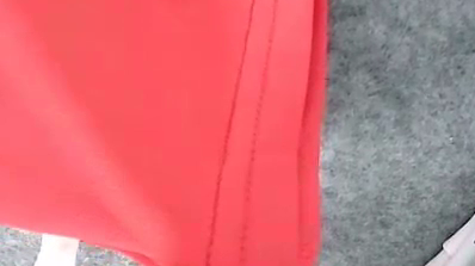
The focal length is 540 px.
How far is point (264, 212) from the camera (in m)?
0.139
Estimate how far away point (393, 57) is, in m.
0.181
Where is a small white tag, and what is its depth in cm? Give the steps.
Position in the image: (56, 264)
Edges: (36, 259), (75, 265)
Span in pixels = sqrt((75 - 36)**2 + (265 - 259)**2) = 39 px
Actual span ~ 1.5 cm
Distance from the camera = focal length * actual span / span in pixels = 540 * 1.5 / 39 = 20.8 cm
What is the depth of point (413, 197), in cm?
20.2
